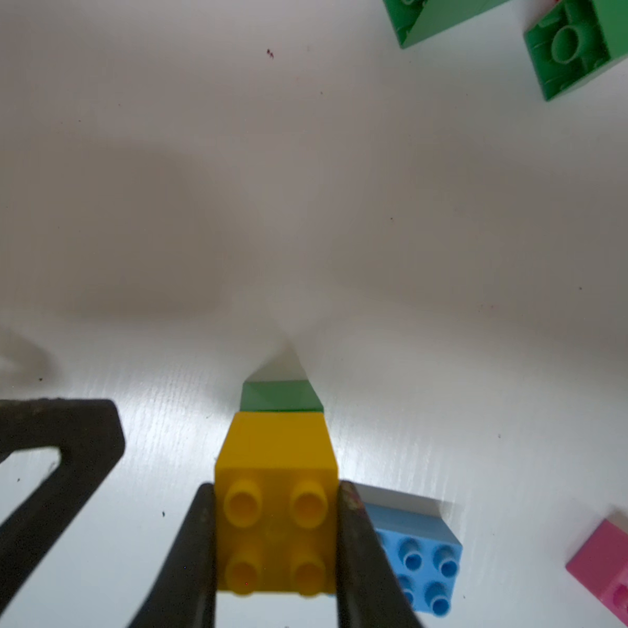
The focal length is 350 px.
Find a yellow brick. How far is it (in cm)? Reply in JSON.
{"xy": [277, 469], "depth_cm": 8.6}
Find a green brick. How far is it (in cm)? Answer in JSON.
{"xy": [587, 33], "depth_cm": 14.8}
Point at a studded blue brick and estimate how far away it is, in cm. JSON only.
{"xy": [420, 544], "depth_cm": 15.6}
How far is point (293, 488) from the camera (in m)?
0.09
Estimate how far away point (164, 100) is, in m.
0.16
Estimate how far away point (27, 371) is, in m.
0.16
